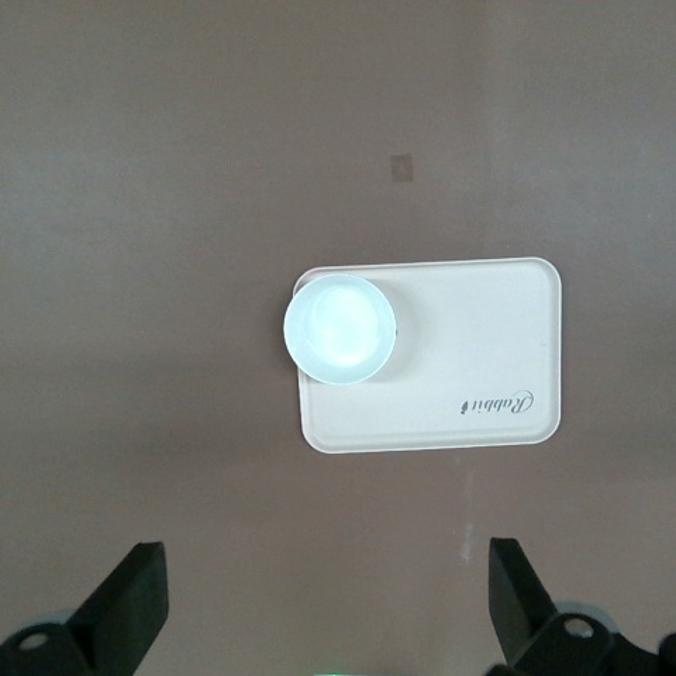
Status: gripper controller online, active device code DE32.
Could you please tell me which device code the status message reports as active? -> The active device code is DE32.
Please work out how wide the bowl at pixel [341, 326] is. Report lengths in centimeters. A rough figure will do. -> 12 cm
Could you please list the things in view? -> A round pale bowl-like object, a rectangular item beneath it, a brownish surface and two black gripper fingers are in view.
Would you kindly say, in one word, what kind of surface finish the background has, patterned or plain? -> Plain
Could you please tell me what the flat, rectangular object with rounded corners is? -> It appears to be a white tray with a small logo printed near one corner.
